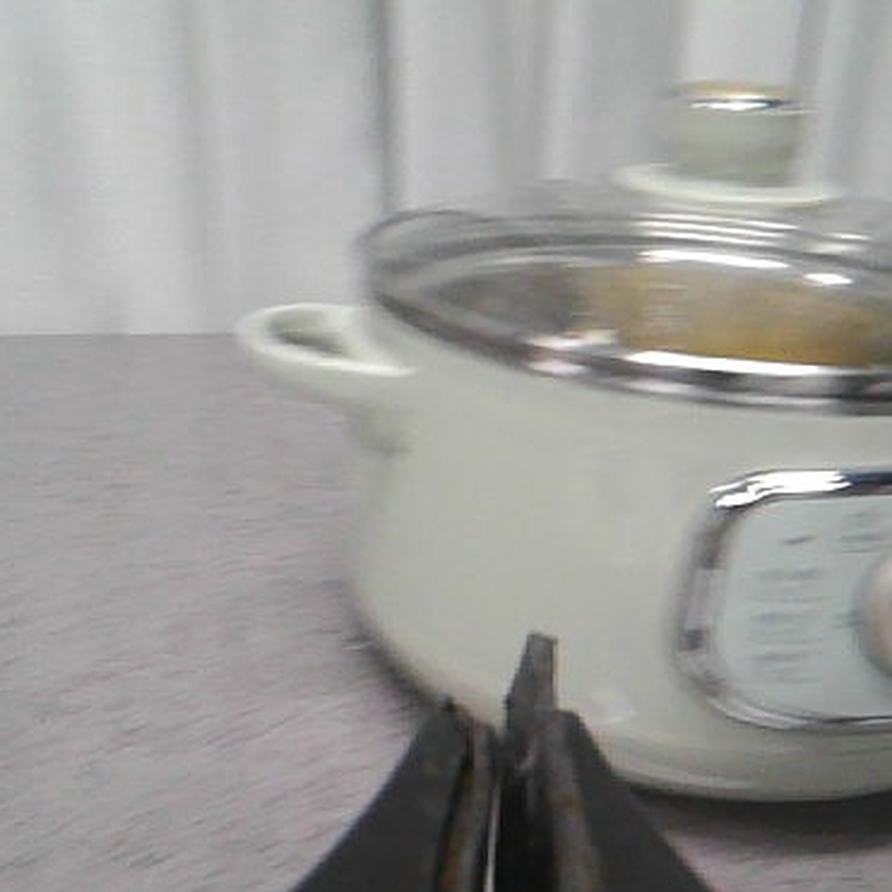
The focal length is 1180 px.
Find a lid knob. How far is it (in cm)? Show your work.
Position in the image: (732, 131)
Edges: (668, 124), (799, 139)
Apparent size = √((799 - 668)² + (139 - 124)²) = 132 px
Physical size ≈ 4.0 cm
Depth = focal length × physical size / apparent size = 1180 × 4.0 / 132 = 35.8 cm
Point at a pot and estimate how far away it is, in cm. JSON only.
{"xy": [732, 426], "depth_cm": 28.7}
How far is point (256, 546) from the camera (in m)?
0.496
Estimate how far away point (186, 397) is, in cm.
66.0
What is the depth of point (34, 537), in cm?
49.3
